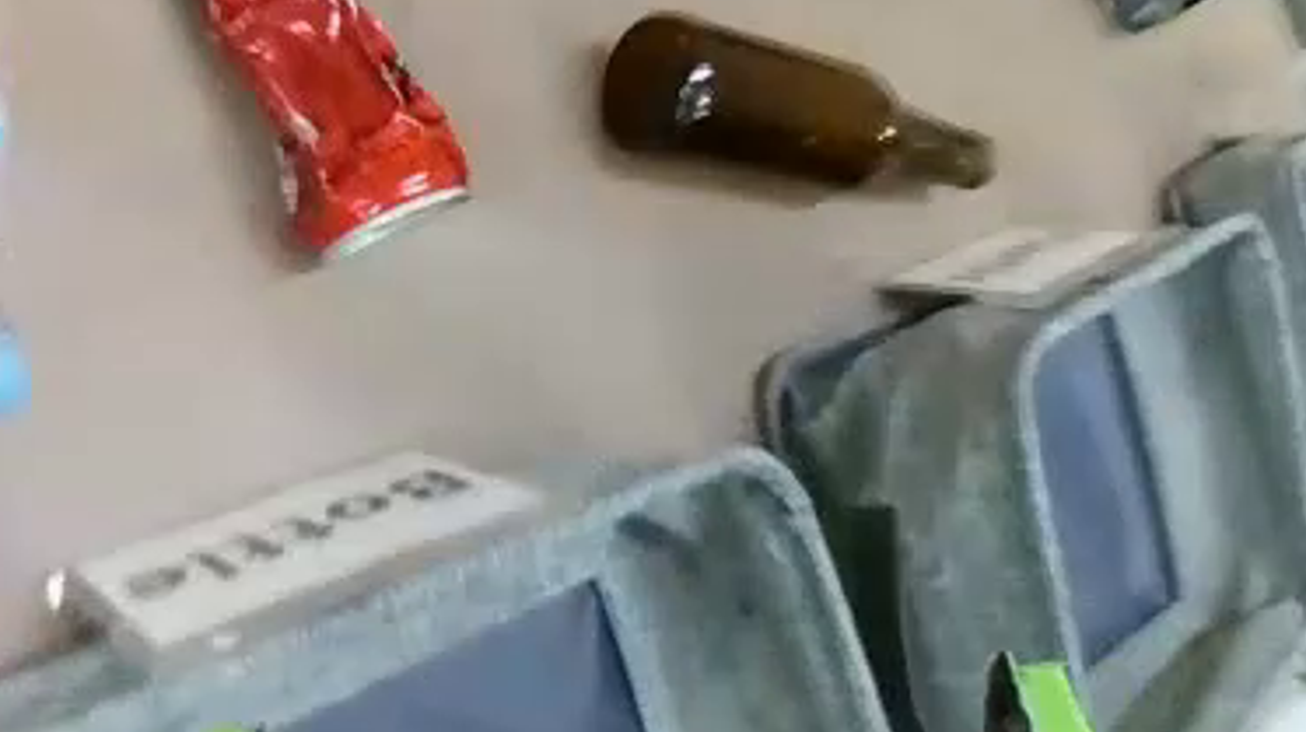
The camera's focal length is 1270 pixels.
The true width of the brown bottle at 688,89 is 45mm.
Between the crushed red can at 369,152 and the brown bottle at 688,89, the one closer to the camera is the crushed red can.
